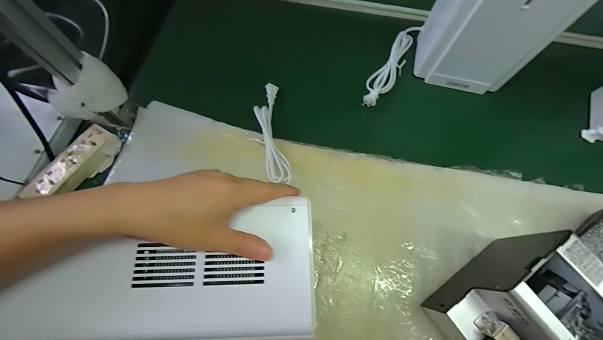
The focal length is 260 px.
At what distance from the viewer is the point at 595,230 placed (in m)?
0.43

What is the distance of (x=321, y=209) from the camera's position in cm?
47.3

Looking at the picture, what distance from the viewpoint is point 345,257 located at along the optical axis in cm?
44.4

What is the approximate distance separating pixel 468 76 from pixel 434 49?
0.10 meters

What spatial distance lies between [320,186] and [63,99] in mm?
449

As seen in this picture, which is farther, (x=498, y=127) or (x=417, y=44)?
(x=498, y=127)

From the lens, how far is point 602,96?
1.884ft

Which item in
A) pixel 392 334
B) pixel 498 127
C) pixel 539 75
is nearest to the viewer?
pixel 392 334

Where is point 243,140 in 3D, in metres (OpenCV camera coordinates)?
(-0.118, -0.061, 0.531)

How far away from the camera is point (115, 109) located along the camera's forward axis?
0.48m

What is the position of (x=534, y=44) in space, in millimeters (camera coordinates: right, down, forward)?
(415, -223, 466)

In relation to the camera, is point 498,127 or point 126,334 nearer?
point 126,334

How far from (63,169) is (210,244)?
0.44 m

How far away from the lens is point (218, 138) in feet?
1.73

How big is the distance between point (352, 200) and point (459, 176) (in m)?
0.21

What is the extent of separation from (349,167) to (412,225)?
153mm

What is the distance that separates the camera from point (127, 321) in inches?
9.44

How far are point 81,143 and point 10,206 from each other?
0.34 meters

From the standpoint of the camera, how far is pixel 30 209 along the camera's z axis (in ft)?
0.69

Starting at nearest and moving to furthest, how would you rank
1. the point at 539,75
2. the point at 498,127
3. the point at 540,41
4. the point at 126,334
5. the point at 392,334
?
the point at 126,334 → the point at 392,334 → the point at 540,41 → the point at 539,75 → the point at 498,127

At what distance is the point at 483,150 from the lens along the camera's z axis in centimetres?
75.6

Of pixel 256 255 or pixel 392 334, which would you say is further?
pixel 392 334

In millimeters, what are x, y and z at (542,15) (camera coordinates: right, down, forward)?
(388, -248, 421)
